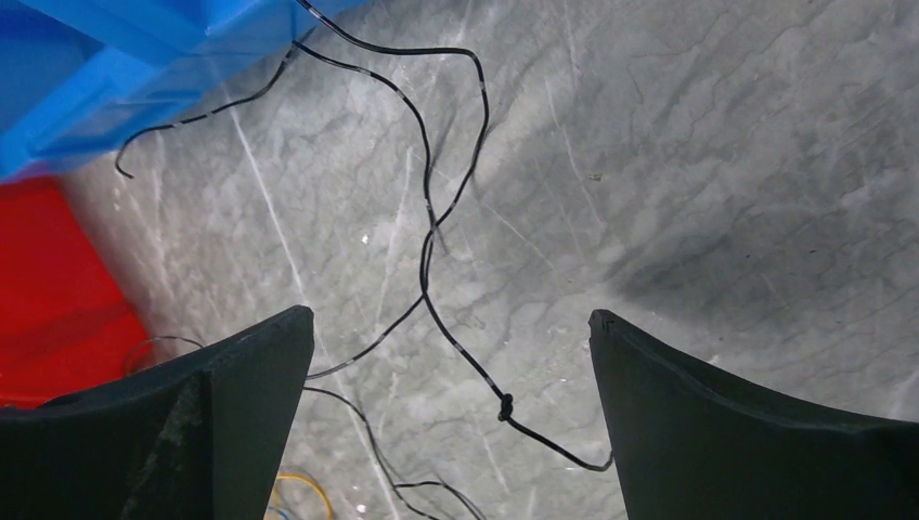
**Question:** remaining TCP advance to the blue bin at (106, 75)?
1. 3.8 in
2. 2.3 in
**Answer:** 2

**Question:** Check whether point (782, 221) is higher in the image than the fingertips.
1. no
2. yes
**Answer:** 2

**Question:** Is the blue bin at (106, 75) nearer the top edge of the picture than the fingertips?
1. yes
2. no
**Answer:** 1

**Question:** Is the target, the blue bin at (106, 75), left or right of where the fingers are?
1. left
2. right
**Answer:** 1

